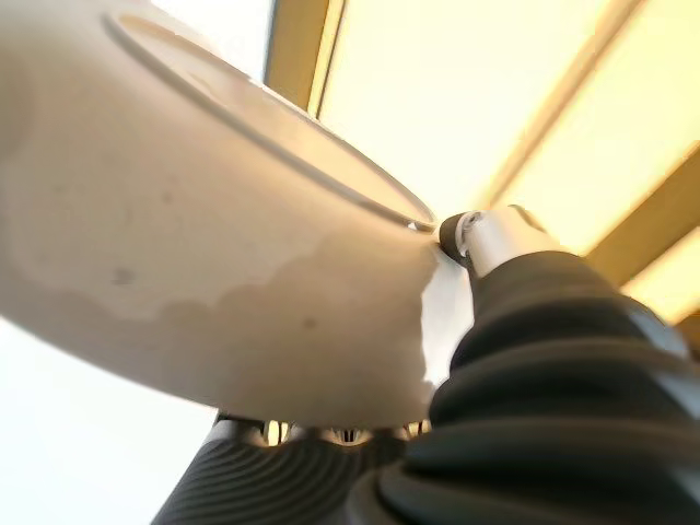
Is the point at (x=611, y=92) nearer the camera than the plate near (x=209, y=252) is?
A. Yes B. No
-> B. No
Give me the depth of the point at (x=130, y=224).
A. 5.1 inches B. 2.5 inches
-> B. 2.5 inches
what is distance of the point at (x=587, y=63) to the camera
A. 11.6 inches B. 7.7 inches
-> A. 11.6 inches
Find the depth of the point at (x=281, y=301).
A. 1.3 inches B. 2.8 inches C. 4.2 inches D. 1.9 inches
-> B. 2.8 inches
